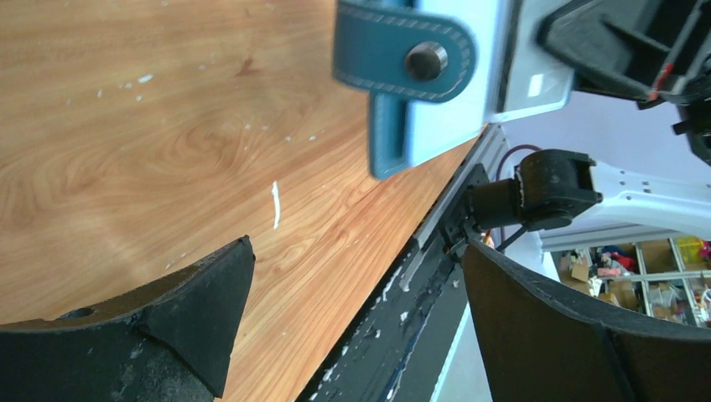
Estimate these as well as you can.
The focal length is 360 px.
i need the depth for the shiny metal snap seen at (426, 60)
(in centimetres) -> 8.6
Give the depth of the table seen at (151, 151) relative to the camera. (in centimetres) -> 19.4
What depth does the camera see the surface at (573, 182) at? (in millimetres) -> 408
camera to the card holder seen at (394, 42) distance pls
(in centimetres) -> 8.8
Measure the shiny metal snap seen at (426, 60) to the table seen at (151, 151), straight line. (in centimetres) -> 16.8
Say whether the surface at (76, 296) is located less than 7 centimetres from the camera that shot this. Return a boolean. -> False
